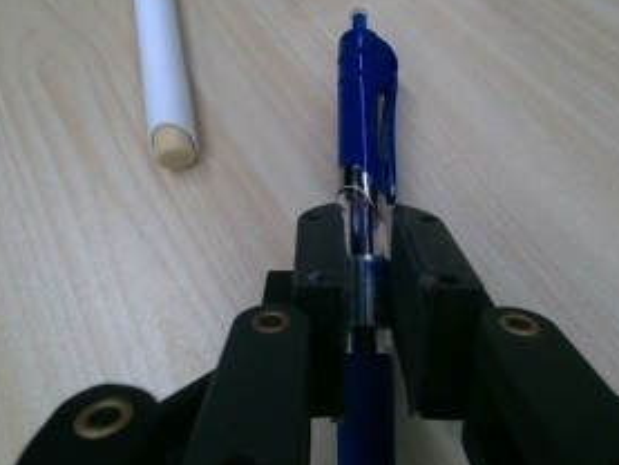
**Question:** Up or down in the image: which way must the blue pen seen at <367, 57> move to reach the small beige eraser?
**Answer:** Down

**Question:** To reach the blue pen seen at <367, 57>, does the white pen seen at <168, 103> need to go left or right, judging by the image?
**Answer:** Right

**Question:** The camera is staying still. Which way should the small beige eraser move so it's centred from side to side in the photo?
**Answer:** Right

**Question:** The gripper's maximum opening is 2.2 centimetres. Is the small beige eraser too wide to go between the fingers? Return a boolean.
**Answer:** False

